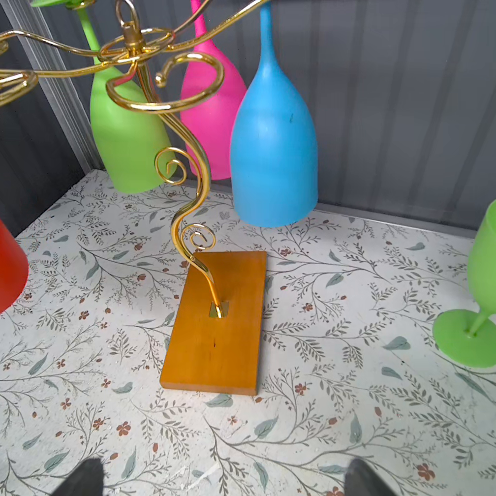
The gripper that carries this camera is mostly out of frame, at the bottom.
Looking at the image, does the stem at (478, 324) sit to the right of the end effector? yes
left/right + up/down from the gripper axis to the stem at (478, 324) right 28.5 cm, down 11.3 cm
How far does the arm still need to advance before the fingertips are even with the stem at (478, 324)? about 25.9 cm
